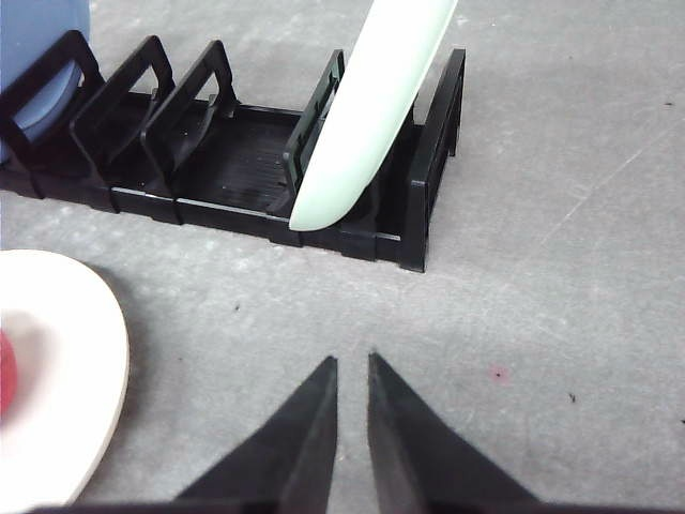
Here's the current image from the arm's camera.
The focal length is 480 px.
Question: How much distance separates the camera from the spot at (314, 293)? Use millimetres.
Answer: Close to 302 millimetres.

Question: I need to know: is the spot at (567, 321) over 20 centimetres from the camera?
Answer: Yes.

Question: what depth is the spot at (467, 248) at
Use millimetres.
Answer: That's 310 millimetres.

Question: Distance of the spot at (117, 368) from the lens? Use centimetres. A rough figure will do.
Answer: Somewhere near 27 centimetres.

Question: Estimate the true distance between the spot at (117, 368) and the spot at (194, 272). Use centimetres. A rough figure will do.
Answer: ~8 centimetres

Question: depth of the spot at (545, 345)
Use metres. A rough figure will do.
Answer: It's about 0.27 metres away.

